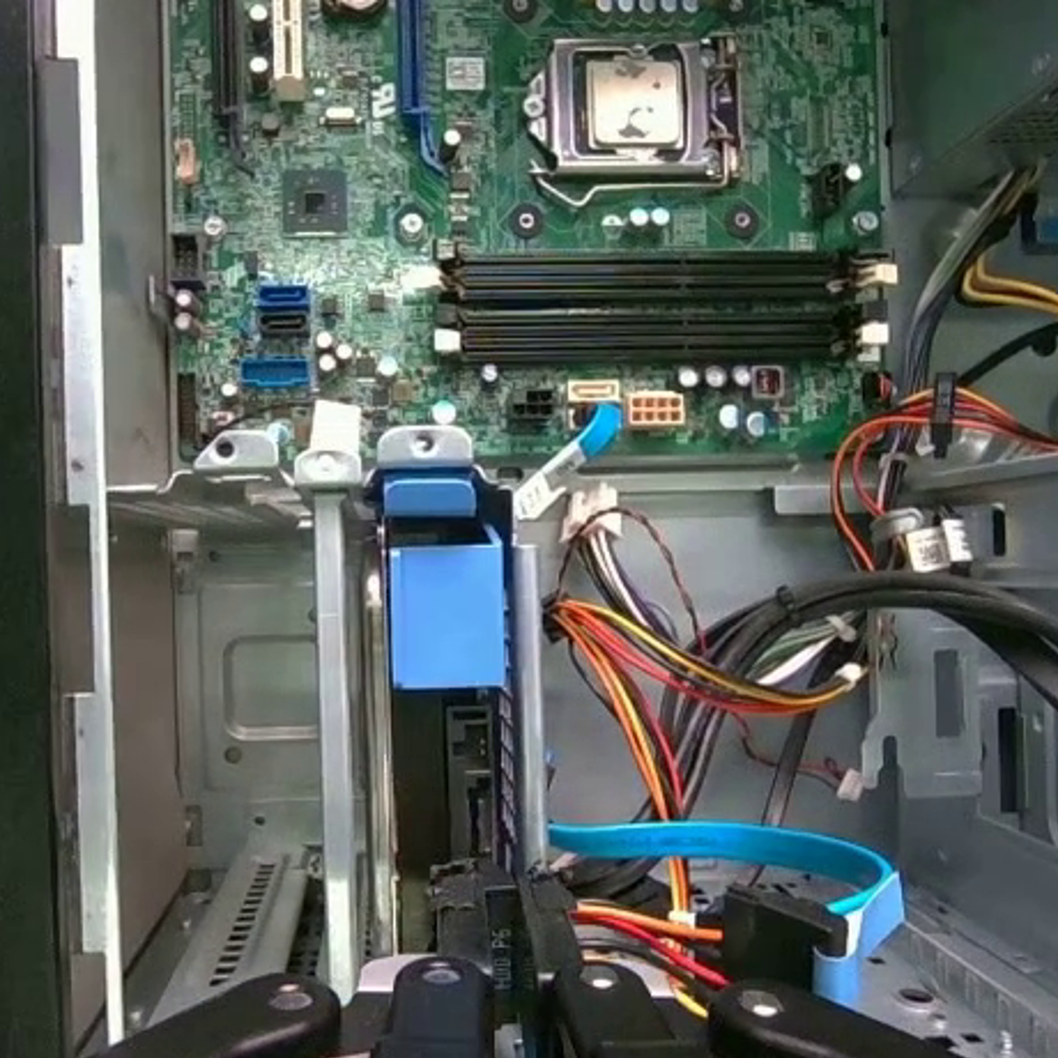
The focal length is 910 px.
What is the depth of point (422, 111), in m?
0.298
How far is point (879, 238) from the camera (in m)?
0.317
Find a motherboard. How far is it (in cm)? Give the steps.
Position in the image: (484, 217)
Endpoints: (170, 230), (881, 225)
Apparent size = √((881 - 170)² + (230 - 225)²) = 711 px
Real size ≈ 24.6 cm
Distance from the camera = focal length · real size / apparent size = 910 · 24.6 / 711 = 31.5 cm
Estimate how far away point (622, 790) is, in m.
0.324
